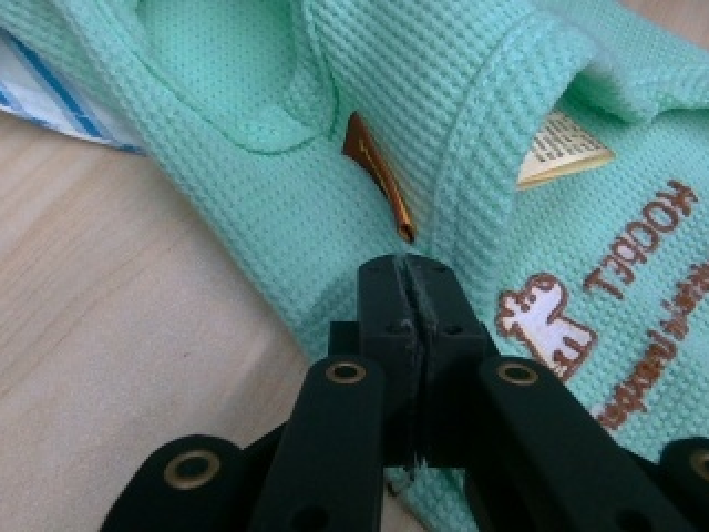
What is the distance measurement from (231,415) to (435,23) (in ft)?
0.302

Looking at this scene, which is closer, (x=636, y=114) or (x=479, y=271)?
(x=479, y=271)

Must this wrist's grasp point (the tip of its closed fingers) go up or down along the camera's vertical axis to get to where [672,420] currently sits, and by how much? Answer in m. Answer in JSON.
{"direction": "down", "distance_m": 0.024}

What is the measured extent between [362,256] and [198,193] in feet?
0.116

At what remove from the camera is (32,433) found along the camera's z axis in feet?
0.329

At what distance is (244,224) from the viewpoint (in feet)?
0.318

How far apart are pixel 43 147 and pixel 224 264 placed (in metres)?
0.061

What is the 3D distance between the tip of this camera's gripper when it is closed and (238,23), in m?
0.080

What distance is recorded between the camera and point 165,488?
5.5 cm

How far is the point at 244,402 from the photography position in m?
0.106

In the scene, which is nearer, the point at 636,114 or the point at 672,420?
the point at 672,420

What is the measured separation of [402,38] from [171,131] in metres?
0.051

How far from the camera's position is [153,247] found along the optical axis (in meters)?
0.116

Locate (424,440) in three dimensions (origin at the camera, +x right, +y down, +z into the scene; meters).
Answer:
(0.011, 0.028, 0.077)

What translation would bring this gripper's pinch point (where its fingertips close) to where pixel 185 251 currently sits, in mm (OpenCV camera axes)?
(-52, -10, 4)

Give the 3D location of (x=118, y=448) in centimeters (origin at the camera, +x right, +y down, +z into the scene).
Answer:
(-5.0, 3.8, 10.1)

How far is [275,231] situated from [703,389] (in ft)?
0.301

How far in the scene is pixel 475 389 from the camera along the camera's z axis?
0.071 m

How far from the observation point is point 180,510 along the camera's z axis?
0.170 ft

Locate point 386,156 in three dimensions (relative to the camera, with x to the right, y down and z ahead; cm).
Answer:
(0.7, -2.4, 10.3)

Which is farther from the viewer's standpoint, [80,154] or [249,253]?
[80,154]

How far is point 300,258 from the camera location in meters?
0.097

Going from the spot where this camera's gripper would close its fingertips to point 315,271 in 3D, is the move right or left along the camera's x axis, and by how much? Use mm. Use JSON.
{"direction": "left", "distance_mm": 19}

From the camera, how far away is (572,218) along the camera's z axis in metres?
0.109

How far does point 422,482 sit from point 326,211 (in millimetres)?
55
